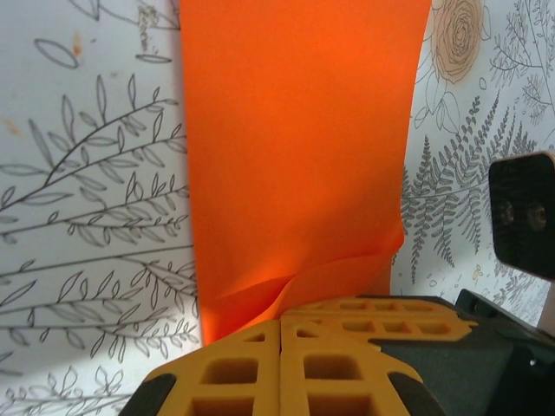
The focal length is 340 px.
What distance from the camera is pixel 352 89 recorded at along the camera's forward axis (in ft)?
0.372

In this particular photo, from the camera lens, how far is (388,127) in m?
0.130

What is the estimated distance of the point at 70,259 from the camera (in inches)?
3.09

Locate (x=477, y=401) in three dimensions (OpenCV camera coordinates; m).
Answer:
(0.055, 0.053, 0.092)

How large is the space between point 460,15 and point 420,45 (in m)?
0.032

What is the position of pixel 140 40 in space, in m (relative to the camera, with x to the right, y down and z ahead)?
(-0.030, -0.037, 0.075)

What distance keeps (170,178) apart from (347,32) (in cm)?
7.1

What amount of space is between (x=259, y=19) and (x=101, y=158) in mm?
53

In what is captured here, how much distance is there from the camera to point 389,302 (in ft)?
0.442

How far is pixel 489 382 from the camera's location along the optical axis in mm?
92

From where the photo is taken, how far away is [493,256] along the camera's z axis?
24.2cm

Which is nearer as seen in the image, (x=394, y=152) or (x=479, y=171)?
(x=394, y=152)

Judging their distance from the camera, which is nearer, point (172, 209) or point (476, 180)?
point (172, 209)

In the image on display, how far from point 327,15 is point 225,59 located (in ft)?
0.124

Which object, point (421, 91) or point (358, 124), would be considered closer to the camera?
point (358, 124)

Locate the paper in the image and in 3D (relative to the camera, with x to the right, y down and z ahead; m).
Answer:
(296, 148), at (0.007, -0.019, 0.106)

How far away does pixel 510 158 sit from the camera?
0.126 metres

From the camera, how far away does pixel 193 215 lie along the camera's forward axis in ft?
0.307
